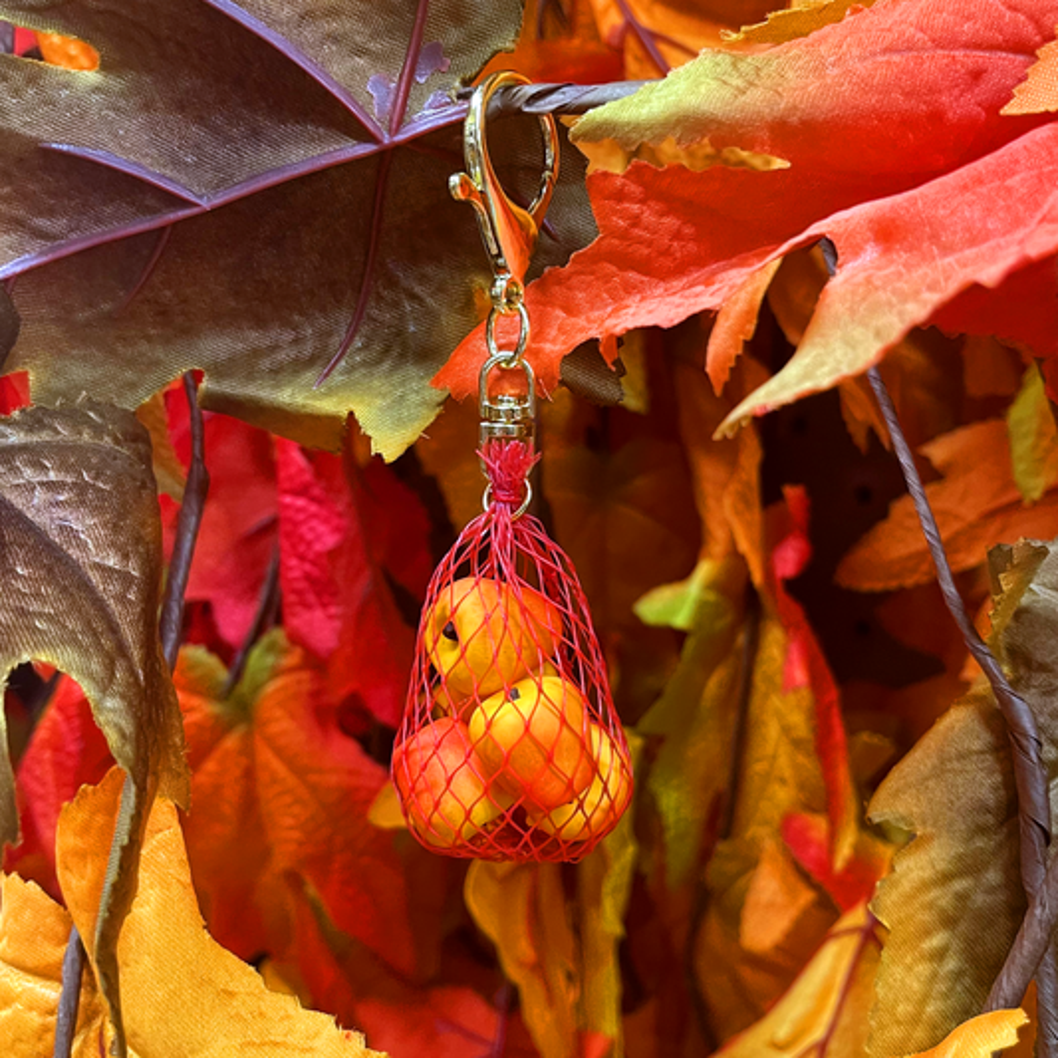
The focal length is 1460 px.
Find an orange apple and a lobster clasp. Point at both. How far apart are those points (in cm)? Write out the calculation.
Orange apple: pixel (534, 741), depth ≈ 22.8 cm
Lobster clasp: pixel (495, 201), depth ≈ 23.3 cm
Gap across the image ≈ 8.6 cm
Depth gap = 23.3 - 22.8 = 0.5 cm
Total distance = √(gap across the image² + depth gap²) = √(8.6² + 0.5²) = 8.6 cm
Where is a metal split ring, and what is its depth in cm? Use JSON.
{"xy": [523, 336], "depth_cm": 22.9}
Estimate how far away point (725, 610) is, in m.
0.302
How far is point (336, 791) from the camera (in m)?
0.306
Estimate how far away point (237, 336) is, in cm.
26.4
